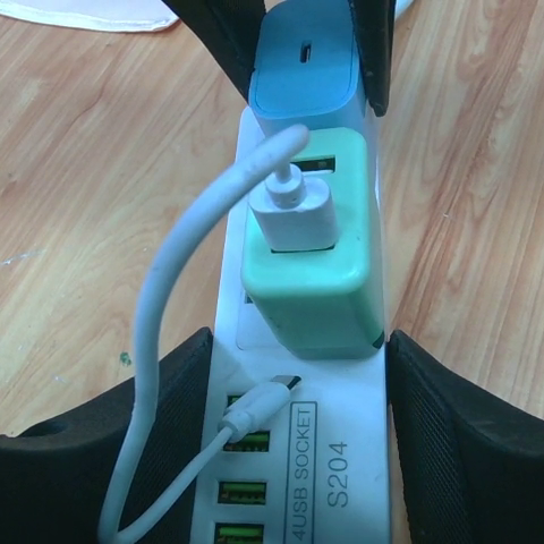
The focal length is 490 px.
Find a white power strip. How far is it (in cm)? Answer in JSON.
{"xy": [307, 493], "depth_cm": 11.4}
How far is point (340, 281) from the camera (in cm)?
9.0
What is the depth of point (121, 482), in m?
0.069
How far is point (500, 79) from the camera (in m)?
0.201
